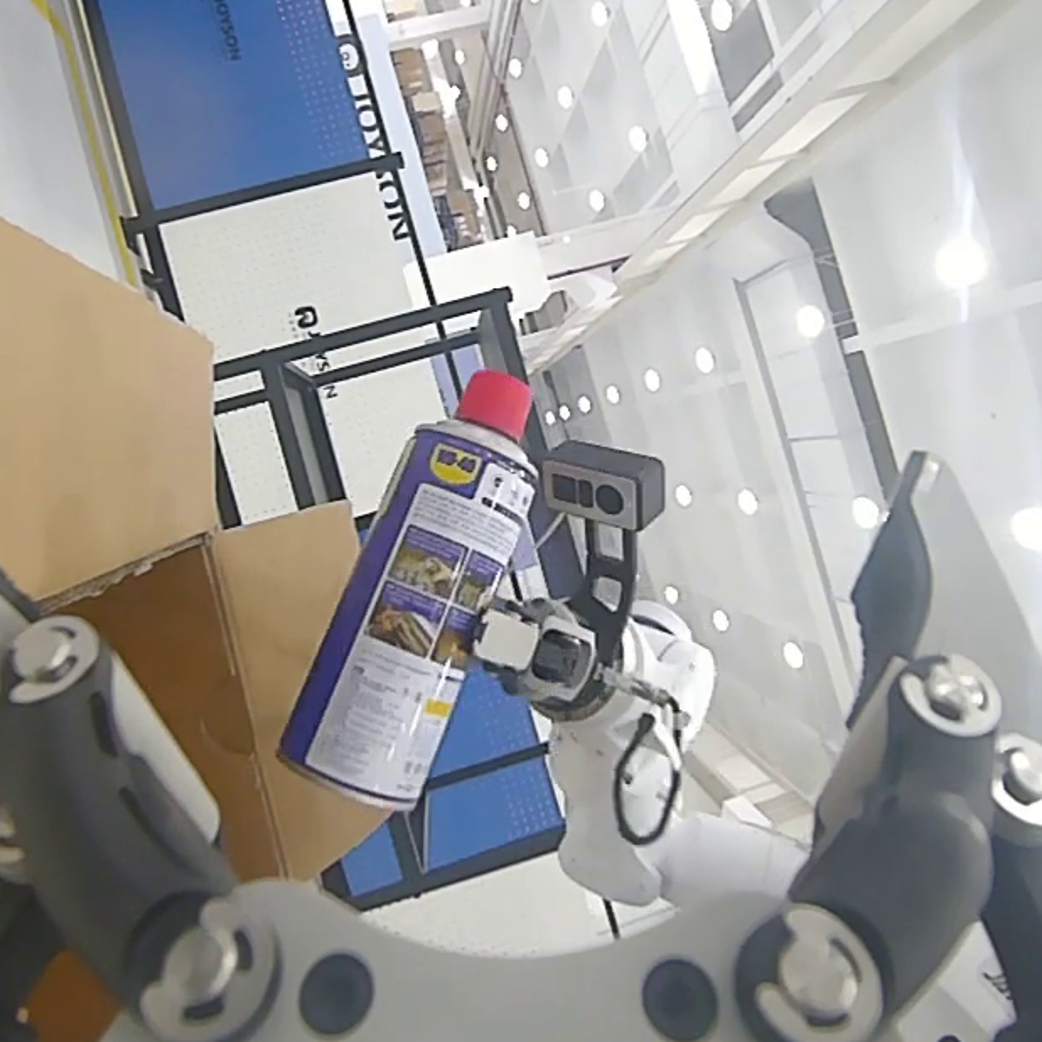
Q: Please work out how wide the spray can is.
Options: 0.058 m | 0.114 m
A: 0.058 m
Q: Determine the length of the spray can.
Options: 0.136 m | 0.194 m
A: 0.194 m
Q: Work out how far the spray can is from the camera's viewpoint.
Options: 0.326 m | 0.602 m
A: 0.326 m
